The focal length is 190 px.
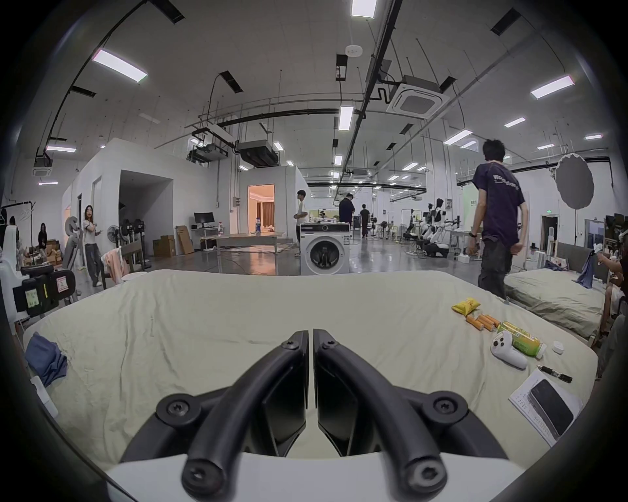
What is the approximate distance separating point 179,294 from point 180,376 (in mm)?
516

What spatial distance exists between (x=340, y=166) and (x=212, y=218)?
19.503 feet

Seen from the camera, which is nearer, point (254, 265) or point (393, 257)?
point (254, 265)

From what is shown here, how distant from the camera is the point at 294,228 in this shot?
7.003 meters

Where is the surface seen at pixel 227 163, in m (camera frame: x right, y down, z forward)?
(-3.256, -3.298, 5.970)

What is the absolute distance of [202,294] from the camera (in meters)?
0.698

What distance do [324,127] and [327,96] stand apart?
240.3 cm

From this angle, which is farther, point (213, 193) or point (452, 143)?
point (213, 193)

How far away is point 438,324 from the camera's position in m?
0.464

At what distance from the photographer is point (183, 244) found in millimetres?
4697

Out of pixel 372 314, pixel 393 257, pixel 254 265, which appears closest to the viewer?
pixel 372 314

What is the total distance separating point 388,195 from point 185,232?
25.863 feet

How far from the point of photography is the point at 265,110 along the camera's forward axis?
17.452ft

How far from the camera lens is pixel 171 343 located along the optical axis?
0.358 m

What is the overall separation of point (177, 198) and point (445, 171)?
9242 millimetres

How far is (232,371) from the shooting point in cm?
31.5

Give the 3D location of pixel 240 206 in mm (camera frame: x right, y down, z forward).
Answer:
(-2922, -1799, 6873)

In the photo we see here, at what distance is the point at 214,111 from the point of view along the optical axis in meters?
4.781

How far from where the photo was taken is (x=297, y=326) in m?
0.514

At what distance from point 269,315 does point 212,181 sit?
7206 millimetres

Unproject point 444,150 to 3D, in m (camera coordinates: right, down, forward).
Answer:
(5.038, -3.902, 5.303)

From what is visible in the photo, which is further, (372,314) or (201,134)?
(201,134)

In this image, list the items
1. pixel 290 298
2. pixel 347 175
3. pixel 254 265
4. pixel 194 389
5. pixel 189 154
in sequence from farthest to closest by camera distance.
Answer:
pixel 347 175, pixel 189 154, pixel 254 265, pixel 290 298, pixel 194 389
